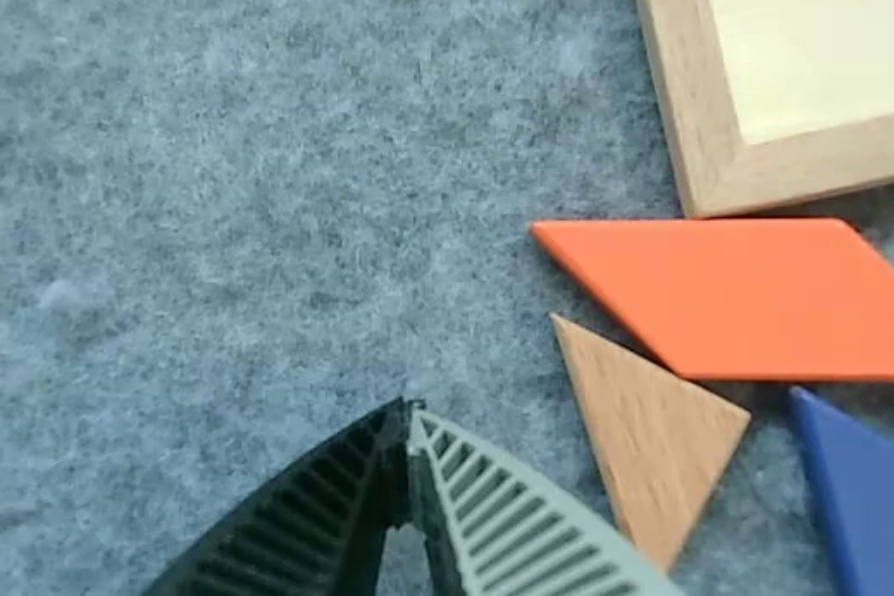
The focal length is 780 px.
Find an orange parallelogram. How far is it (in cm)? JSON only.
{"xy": [770, 300], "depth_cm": 11.9}
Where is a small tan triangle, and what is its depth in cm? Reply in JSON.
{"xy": [664, 434], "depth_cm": 12.0}
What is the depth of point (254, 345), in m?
0.138
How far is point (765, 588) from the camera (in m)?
0.125
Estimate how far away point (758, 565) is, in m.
0.125
